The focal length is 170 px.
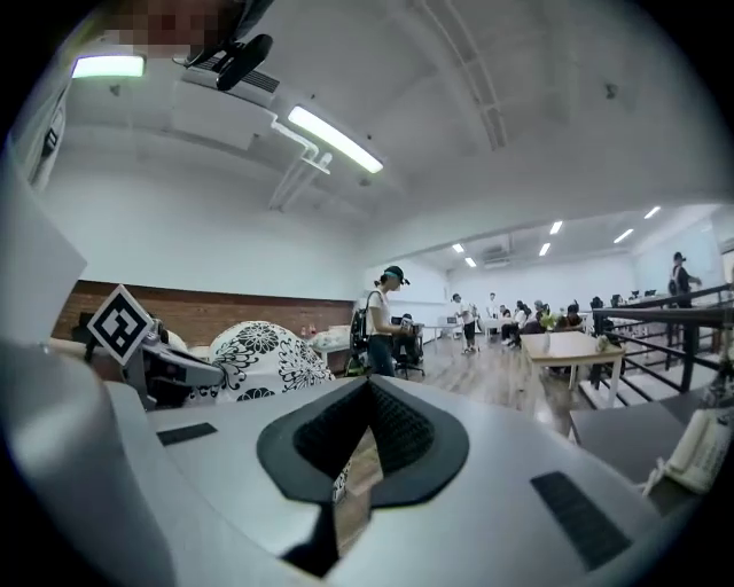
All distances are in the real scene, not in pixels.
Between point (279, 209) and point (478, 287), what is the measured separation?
631.5 cm

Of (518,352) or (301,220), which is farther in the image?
(518,352)

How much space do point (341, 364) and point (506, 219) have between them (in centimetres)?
348.2

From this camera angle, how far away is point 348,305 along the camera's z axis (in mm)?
3390

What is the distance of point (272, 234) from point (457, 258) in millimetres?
5310

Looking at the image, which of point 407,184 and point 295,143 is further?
point 407,184

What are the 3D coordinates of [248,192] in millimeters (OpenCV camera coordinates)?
(-1799, -1489, 2060)

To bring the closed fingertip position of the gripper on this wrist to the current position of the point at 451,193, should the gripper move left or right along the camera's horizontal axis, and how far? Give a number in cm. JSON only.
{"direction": "right", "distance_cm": 127.6}

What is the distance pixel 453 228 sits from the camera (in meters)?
2.325

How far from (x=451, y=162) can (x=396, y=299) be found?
3.226 metres

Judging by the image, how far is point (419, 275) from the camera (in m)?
5.336

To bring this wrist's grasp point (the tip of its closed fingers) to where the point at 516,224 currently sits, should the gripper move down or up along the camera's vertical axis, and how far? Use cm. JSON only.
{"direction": "up", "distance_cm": 91.9}

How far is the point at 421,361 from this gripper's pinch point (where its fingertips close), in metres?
4.075

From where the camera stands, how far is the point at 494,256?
4.794 m

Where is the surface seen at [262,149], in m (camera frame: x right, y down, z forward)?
(-1.330, -1.772, 1.582)

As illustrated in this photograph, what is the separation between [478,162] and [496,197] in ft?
2.149

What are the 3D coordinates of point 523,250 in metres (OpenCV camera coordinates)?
(4.738, -1.256, 4.163)

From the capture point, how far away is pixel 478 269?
5.584 metres

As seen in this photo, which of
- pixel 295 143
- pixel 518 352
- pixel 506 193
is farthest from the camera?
pixel 518 352

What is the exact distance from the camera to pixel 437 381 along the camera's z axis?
8.358ft

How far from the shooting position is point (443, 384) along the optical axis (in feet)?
7.840

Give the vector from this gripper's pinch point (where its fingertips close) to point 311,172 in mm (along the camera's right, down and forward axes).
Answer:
(-682, -1484, 1671)

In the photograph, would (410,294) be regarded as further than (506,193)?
Yes

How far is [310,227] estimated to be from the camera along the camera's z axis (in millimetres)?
2816

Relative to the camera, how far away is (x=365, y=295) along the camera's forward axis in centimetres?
358.5

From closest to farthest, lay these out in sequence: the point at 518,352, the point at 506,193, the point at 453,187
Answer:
the point at 506,193 < the point at 453,187 < the point at 518,352

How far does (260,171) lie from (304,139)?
1.203m
